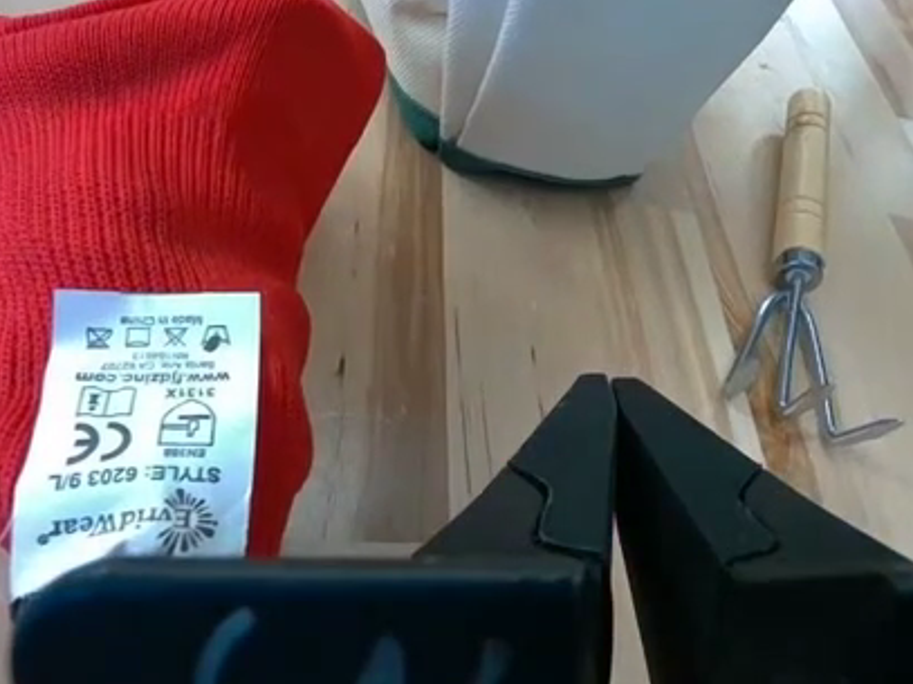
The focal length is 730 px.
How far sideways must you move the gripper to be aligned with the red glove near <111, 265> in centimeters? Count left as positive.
+7.5
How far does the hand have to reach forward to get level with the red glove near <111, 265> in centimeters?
0.7
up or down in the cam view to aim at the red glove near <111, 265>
up
